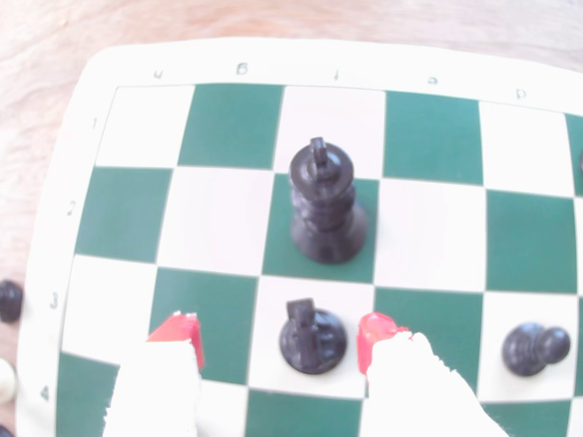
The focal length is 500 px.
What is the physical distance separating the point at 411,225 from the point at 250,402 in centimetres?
9.4

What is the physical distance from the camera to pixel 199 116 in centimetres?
21.9

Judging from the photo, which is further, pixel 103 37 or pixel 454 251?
pixel 103 37

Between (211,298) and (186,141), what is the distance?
0.231 feet

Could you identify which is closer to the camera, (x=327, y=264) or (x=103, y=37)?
(x=327, y=264)

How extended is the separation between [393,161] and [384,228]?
2.9 centimetres

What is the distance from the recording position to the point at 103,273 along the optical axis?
0.203 meters

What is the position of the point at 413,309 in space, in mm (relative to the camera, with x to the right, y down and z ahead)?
(46, 35, 183)

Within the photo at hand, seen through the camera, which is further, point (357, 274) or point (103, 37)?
point (103, 37)

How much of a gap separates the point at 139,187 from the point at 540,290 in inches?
6.89

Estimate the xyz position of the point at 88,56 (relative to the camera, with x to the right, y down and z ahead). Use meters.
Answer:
(-0.114, -0.091, 0.243)

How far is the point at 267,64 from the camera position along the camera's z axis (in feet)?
0.731

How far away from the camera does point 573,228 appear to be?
7.16 inches

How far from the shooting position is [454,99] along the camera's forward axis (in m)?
0.207

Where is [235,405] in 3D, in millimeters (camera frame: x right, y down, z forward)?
(-22, 73, 182)

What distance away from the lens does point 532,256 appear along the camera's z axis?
0.183 m

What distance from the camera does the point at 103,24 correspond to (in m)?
0.248

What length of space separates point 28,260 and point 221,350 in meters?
0.113

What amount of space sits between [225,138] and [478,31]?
136 mm

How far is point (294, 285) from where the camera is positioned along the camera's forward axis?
7.58 inches

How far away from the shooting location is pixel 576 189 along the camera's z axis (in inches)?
7.42
